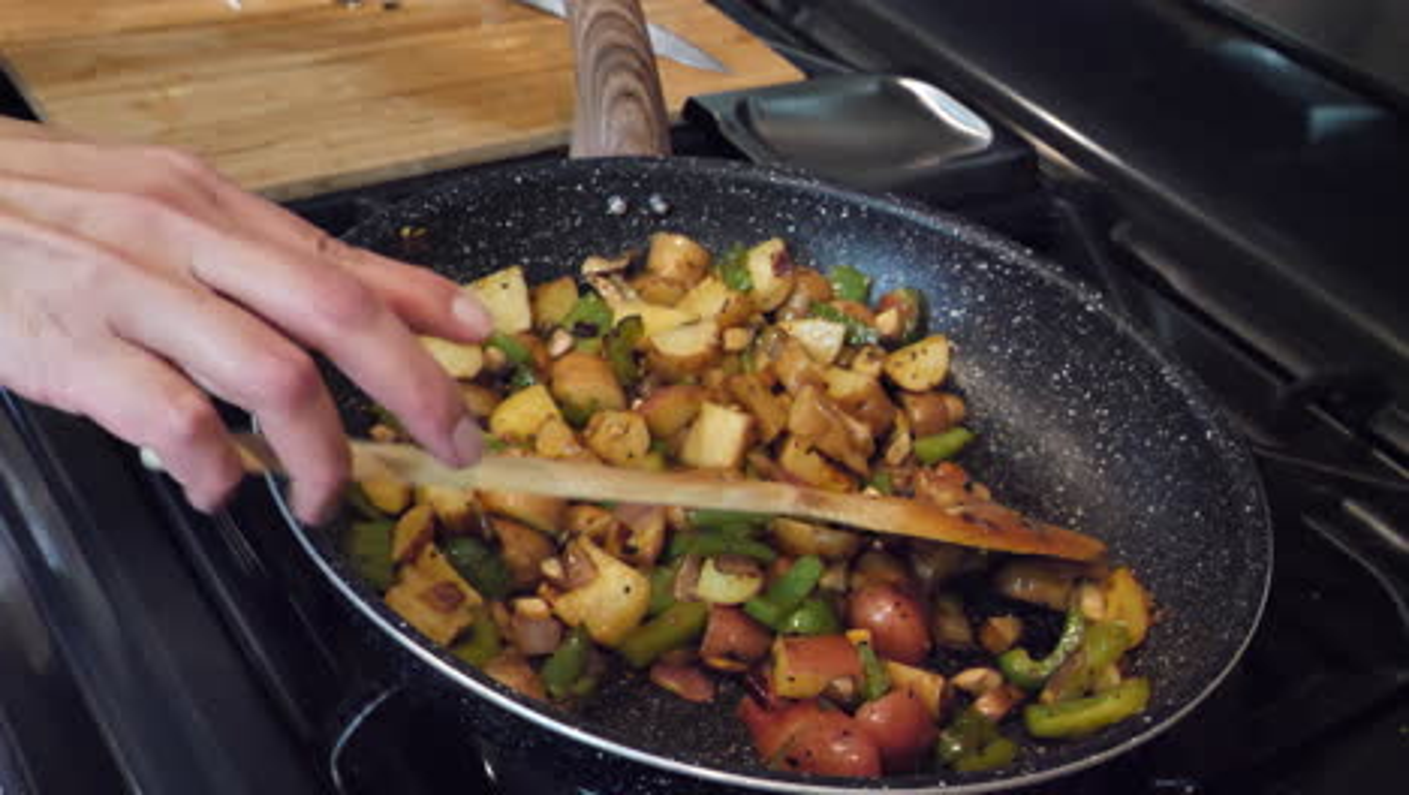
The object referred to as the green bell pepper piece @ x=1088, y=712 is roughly 3.3 cm long.
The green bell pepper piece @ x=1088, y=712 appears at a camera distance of 55.2 cm.
